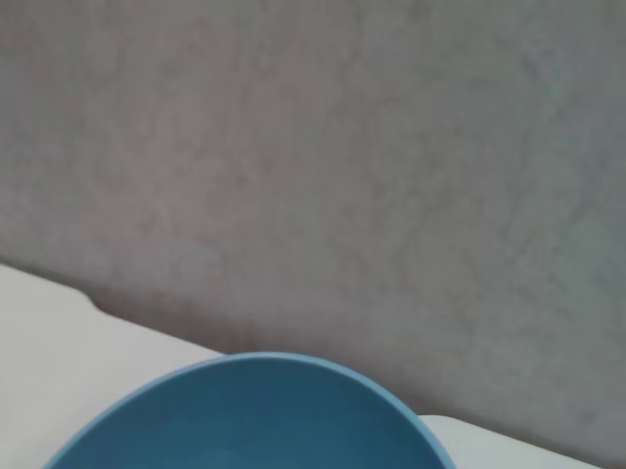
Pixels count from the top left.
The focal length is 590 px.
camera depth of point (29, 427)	46.1 cm.
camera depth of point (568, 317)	48.0 cm.
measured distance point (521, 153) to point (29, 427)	43.0 cm.
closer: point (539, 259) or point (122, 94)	Point (539, 259).
